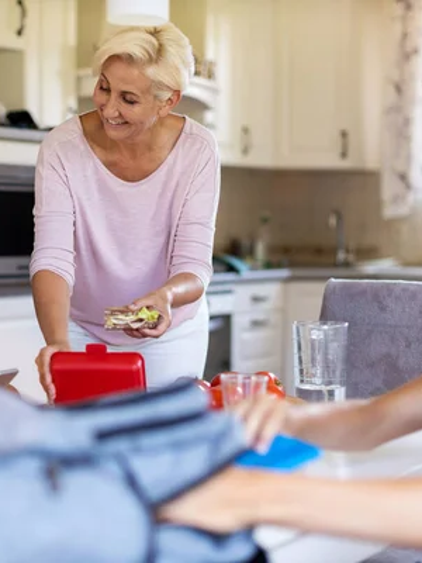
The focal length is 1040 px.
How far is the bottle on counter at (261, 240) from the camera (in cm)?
530.5
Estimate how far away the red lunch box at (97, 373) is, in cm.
152.8
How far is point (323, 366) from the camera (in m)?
1.758
